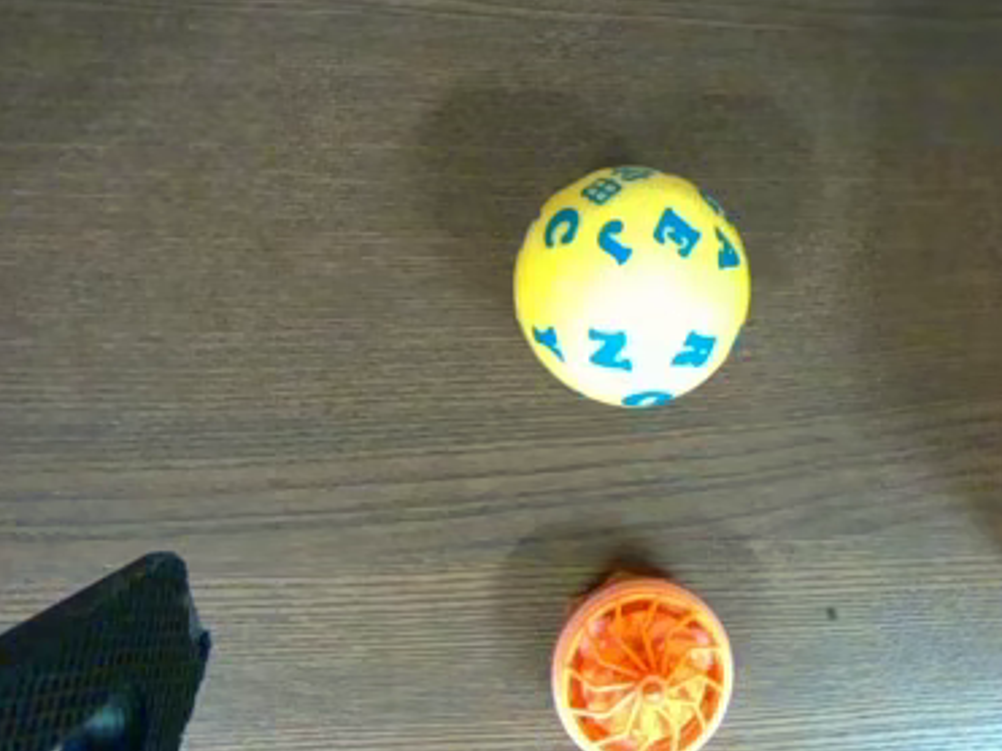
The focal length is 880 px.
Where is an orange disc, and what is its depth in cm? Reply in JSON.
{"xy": [641, 674], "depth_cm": 24.4}
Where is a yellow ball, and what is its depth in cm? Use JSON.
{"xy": [630, 271], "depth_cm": 22.0}
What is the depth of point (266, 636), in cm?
26.1
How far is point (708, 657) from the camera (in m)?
0.250
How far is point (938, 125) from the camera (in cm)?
30.5
